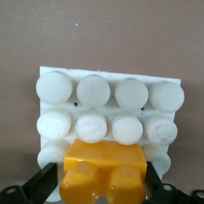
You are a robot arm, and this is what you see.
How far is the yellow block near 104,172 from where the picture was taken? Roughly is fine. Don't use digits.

Five inches

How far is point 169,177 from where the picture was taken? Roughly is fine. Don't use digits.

Seven inches

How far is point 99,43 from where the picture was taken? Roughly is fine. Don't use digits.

Six inches

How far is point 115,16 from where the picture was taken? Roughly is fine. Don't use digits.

Six inches

